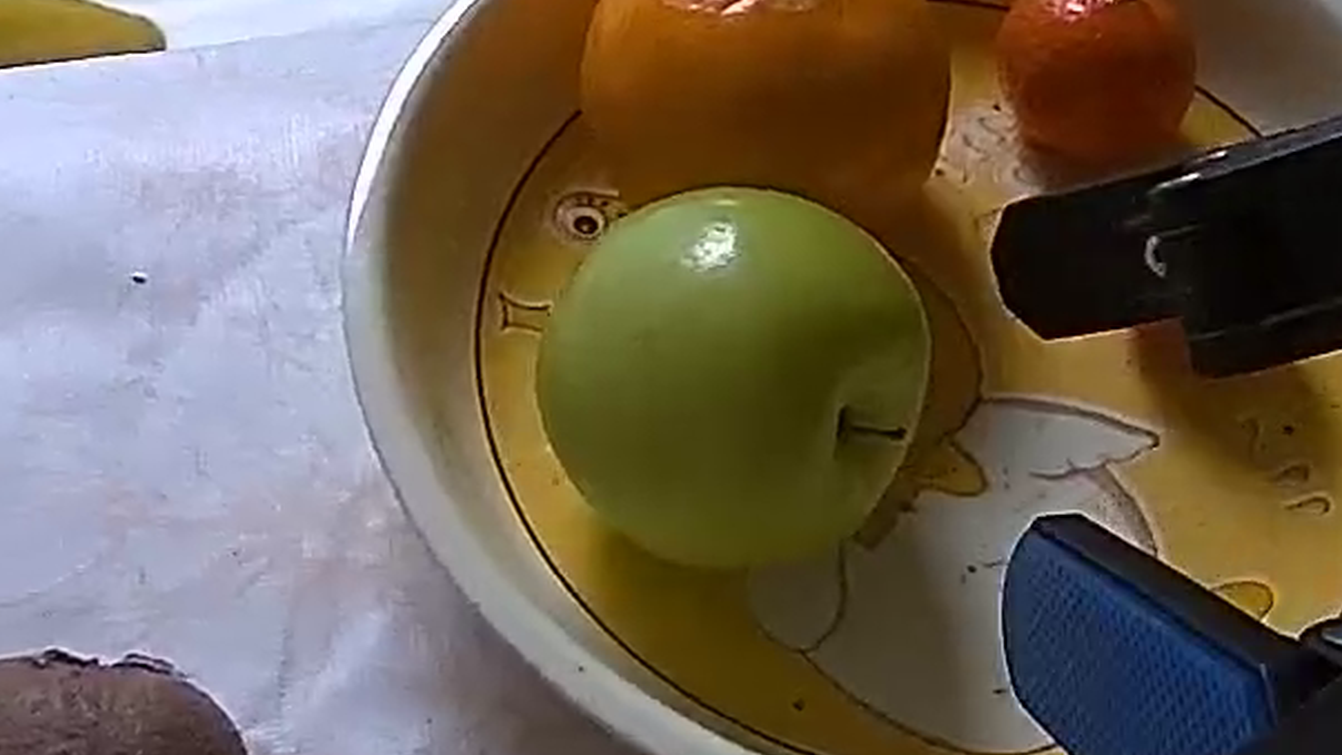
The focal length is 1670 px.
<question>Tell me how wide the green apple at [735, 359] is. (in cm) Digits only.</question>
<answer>5.2</answer>
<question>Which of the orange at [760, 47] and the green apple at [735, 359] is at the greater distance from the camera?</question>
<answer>orange</answer>
